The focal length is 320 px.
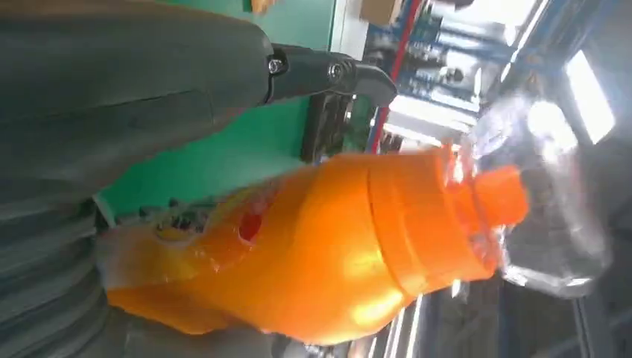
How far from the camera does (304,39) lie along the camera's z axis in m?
0.719

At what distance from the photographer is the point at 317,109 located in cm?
92.8
